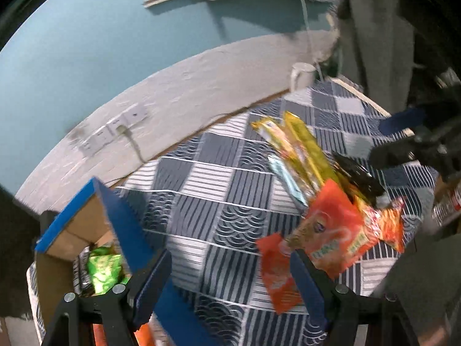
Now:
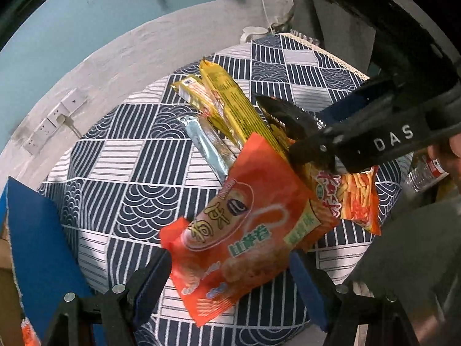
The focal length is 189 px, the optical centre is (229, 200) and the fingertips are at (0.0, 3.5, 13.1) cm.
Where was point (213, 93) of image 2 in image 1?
[297, 142]
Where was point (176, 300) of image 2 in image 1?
[264, 294]
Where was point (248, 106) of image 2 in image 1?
[321, 156]
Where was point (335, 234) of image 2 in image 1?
[374, 251]
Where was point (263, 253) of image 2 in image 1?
[334, 258]
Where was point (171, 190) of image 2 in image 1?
[260, 212]
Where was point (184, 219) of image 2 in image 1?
[278, 234]
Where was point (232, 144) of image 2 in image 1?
[304, 181]
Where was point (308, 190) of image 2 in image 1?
[361, 219]
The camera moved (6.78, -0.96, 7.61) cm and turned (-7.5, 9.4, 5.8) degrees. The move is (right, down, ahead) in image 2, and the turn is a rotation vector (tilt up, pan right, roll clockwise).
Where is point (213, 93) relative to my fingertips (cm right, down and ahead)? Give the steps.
Same point in image 1: (297, 142)
Lens distortion: too large to triangulate
Estimated depth ≈ 18.9 cm
Right of the camera ≈ -1.8 cm
Down from the camera ≈ -12.0 cm
From the fingertips = (right, down, depth) − fingertips = (-1.8, -12.0, 18.9) − (0.0, 3.5, 13.1) = (-1.8, -15.5, 5.8) cm
Between the fingers? no
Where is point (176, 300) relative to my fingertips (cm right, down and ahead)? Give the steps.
Same point in image 1: (264, 294)
Lens distortion: too large to triangulate
Estimated depth ≈ 15.8 cm
Right of the camera ≈ -5.1 cm
Down from the camera ≈ 9.6 cm
From the fingertips = (right, down, depth) − fingertips = (-5.1, 9.6, 15.8) − (0.0, 3.5, 13.1) = (-5.1, 6.1, 2.7) cm
Between the fingers? no
